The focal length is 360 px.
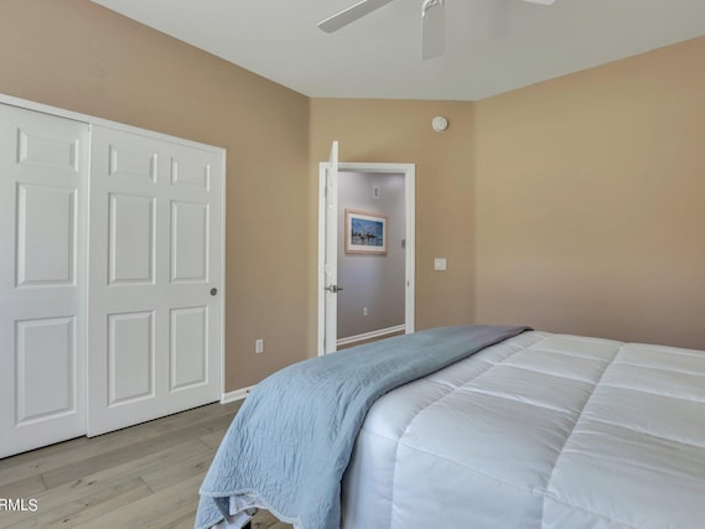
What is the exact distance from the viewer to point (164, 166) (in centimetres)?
242

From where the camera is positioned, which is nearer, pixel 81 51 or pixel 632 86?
pixel 81 51

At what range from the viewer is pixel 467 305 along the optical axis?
3.45 metres

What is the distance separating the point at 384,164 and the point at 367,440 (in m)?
2.74

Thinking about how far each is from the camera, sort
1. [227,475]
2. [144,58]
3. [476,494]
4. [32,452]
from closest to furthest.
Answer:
[476,494]
[227,475]
[32,452]
[144,58]

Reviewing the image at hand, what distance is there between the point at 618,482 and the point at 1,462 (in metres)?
2.66

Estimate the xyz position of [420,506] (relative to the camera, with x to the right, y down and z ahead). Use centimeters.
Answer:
(16, 57, 87)

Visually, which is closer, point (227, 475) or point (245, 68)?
point (227, 475)

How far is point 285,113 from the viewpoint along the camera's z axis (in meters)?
3.17

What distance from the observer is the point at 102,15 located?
2145 mm

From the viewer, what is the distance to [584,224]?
296 cm

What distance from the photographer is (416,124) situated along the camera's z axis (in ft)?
11.1

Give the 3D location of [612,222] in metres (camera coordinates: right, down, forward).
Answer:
(1.96, -0.32, 2.85)

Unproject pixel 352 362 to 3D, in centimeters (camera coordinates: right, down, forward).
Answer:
(0, 35, 129)

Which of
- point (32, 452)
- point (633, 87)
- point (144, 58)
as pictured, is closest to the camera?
point (32, 452)

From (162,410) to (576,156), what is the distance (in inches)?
143

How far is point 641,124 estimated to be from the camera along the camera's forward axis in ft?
8.99

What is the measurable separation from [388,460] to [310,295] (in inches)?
98.4

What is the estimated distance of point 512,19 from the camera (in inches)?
91.2

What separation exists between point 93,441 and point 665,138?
4.22 m

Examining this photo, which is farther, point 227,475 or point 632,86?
point 632,86

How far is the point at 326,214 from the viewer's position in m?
3.14

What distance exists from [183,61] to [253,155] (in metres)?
0.79
